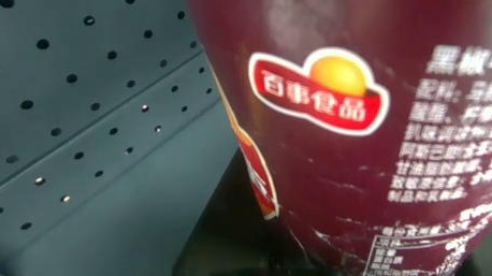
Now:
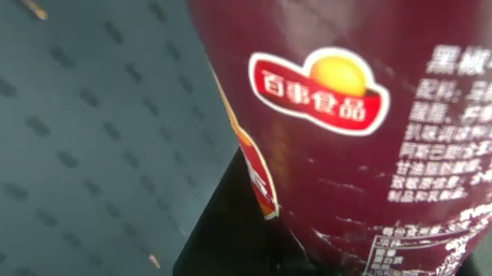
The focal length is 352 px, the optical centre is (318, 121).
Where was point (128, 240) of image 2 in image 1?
[56, 139]
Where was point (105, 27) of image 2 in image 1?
out of view
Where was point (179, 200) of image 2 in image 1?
[119, 102]
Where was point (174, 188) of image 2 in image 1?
[110, 87]
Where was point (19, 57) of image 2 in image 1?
out of view
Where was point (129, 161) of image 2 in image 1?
[42, 43]
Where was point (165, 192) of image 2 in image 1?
[99, 90]
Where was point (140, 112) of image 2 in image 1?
out of view
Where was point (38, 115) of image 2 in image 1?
out of view
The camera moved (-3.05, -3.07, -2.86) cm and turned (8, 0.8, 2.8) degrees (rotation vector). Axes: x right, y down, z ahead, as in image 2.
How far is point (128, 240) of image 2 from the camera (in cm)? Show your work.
Match in image 1: (56, 139)
Lens distortion: small
Without the rotation = (56, 139) rotated by (-8, -0.8, -2.8) degrees = (45, 203)
Parallax in x = 45 − 128 = -83 px
Pixels from centre = 45 − 318 = -273 px
Depth = (focal length × move right − pixels from centre × move ahead) ÷ parallax = (352 × (-3.05) − (-273) × (-2.86)) ÷ (-83) = (-1073.6 − 780.78) ÷ (-83) = -1854.38 ÷ (-83) = 22.3 cm
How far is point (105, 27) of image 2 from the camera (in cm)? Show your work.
Match in image 1: out of view, so can't triangulate
Depth ≈ 15.9 cm
